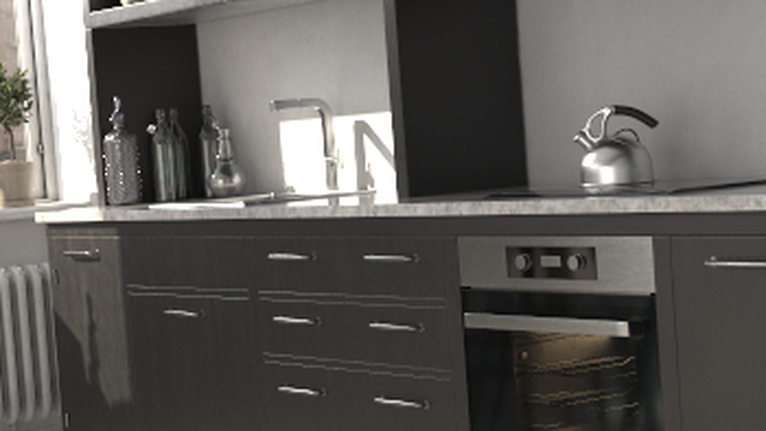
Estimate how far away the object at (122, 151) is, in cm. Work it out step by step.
Endpoints: (118, 97), (125, 205)
Physical span ≈ 35.0 cm
Span in pixels = √((125 - 118)² + (205 - 97)²) = 108 px
Focal length ≈ 1940 px
Depth = focal length × physical span / span in pixels = 1940 × 35.0 / 108 = 628.7 cm
